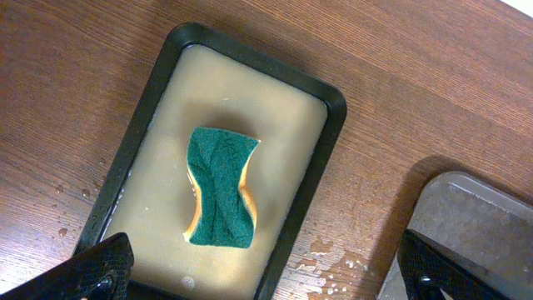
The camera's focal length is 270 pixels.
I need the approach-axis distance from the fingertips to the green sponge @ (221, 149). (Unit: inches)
Close to 6.6 inches.
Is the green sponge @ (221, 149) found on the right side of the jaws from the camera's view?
no
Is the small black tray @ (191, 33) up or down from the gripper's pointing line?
Go up.
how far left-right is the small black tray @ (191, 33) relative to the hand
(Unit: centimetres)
Something like 7.5 centimetres to the left.
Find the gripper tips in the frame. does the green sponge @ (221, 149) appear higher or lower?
The green sponge @ (221, 149) is higher in the frame.
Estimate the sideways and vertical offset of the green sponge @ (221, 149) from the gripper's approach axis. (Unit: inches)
Go 1.8 inches to the left and 1.7 inches down.
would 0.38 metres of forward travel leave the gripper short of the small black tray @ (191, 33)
no
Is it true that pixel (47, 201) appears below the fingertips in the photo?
No.
